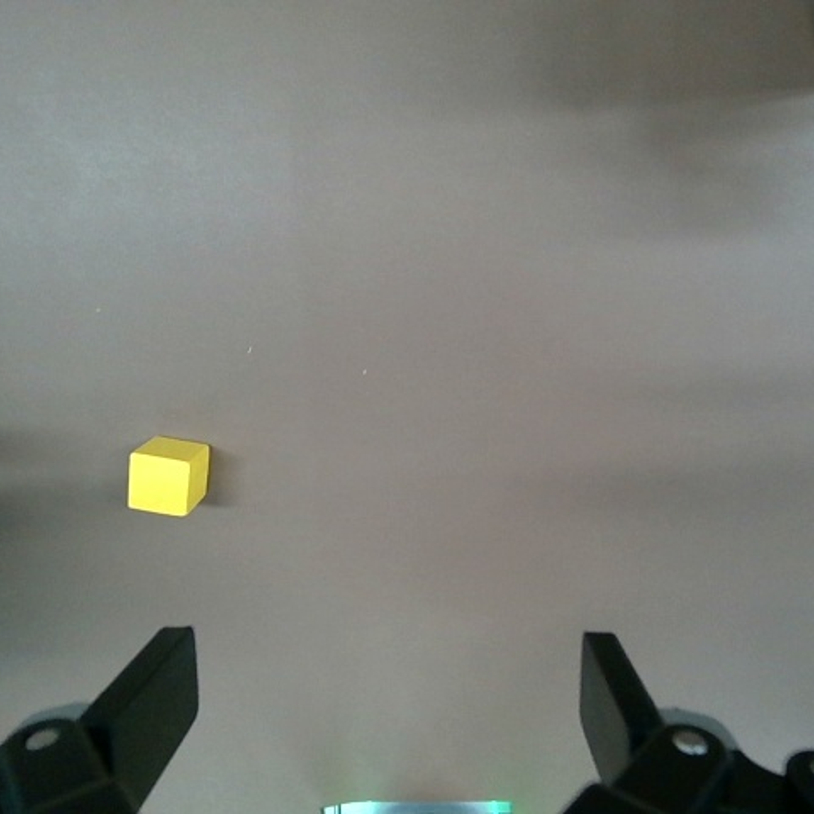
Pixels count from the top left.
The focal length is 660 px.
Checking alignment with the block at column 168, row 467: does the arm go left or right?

left

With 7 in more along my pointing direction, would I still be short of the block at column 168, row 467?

yes

